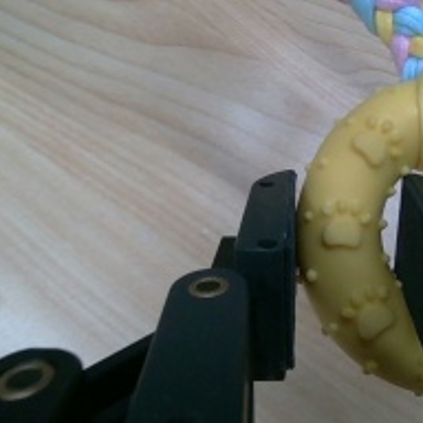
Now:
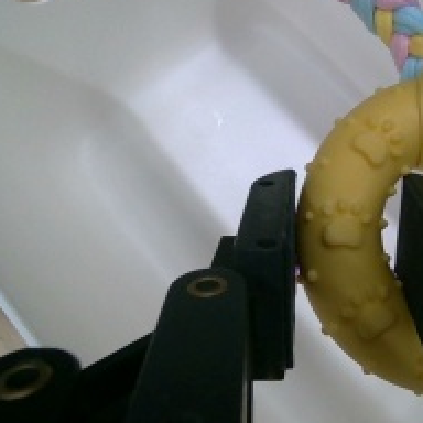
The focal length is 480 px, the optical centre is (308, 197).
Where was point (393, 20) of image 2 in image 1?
moved
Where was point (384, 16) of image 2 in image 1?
moved
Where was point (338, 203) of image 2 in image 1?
moved
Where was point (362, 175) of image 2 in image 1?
moved
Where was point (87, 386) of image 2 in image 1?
on the gripper
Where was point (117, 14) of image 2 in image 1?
out of view
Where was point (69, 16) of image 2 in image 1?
out of view
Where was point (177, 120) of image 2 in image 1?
out of view
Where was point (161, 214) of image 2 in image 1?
out of view
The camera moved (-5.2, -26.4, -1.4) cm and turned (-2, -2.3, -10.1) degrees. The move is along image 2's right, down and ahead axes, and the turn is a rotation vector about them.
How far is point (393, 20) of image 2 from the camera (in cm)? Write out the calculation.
Same point in image 1: it moved, so can't triangulate
Estimated depth ≈ 11.1 cm
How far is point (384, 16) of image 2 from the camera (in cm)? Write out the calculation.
Same point in image 1: it moved, so can't triangulate
Estimated depth ≈ 11.2 cm
